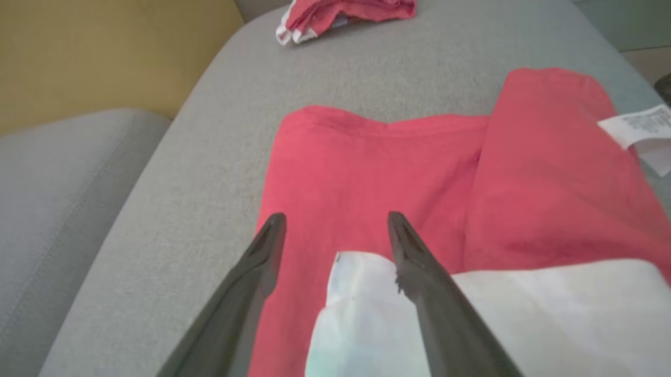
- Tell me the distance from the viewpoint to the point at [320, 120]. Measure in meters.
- 0.162 m.
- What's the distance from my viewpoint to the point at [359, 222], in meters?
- 0.136 m.
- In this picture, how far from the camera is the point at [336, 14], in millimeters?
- 261 mm.
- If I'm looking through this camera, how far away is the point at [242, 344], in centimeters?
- 6.3 cm.
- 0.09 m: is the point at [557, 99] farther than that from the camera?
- Yes.
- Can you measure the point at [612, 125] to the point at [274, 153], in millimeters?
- 192 mm.
